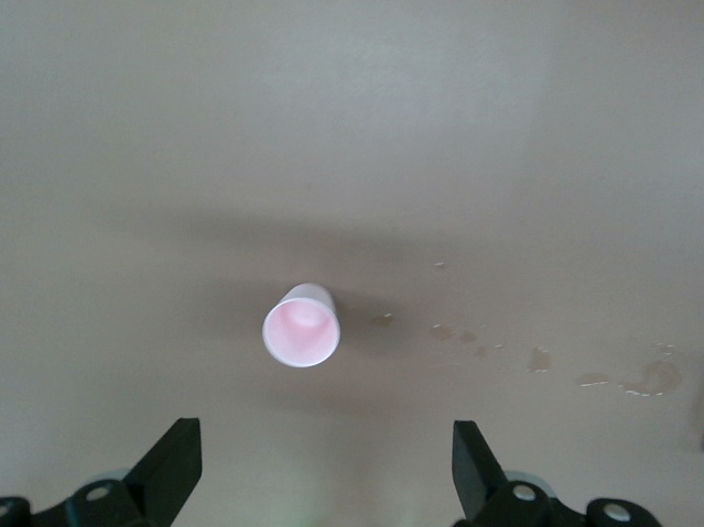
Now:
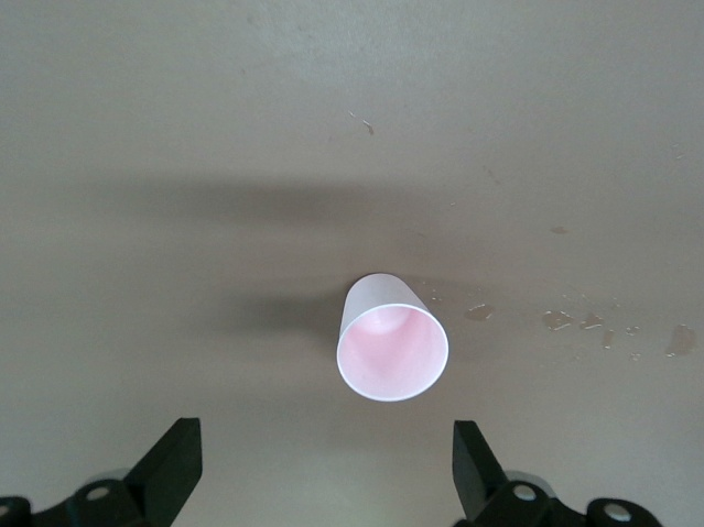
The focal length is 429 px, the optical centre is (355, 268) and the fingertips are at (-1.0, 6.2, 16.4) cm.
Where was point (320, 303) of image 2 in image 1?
[266, 301]
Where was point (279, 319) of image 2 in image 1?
[236, 310]
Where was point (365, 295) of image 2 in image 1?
[292, 293]
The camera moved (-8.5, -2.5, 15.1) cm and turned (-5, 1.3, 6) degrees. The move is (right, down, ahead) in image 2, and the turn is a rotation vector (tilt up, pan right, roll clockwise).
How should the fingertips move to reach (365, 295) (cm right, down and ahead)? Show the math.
In image 1: (292, 293)
Lens distortion: small
Without the rotation = (292, 293) rotated by (5, -1.3, -6) degrees = (283, 263)
Shift in x = 283 − 365 = -82 px
Pixels from centre = 283 − 355 = -72 px
Depth = (focal length × move right − pixels from centre × move ahead) ÷ shift = (429 × (-8.5) − (-72) × 15.1) ÷ (-82) = (-3646.5 − (-1087.2)) ÷ (-82) = -2559.3 ÷ (-82) = 31.2 cm
Right of the camera = (x − centre x) × depth ÷ focal length = (365 − 355) × 31.2 ÷ 429 = 0.7 cm
Down from the camera = (y − centre y) × depth ÷ focal length = (295 − 268) × 31.2 ÷ 429 = 2.0 cm
From the fingertips = (right, down, depth) − fingertips = (0.7, 2.0, 31.2) − (-1.0, 6.2, 16.4) = (1.7, -4.2, 14.8) cm
Between the fingers? no
